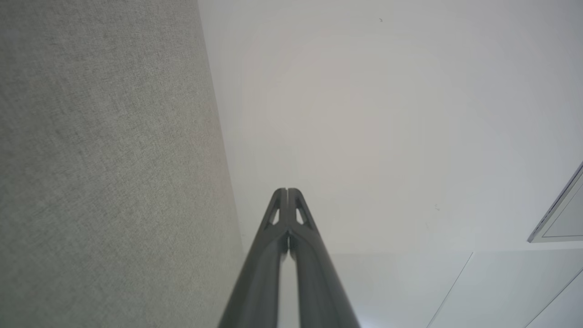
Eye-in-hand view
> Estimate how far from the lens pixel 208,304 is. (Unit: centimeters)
32.5 centimeters
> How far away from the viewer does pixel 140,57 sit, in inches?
7.7 inches
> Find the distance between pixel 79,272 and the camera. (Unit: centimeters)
13.7 centimeters
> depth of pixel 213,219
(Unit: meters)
0.345 meters
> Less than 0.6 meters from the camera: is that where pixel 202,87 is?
Yes
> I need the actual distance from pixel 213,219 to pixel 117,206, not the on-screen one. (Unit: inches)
7.5 inches
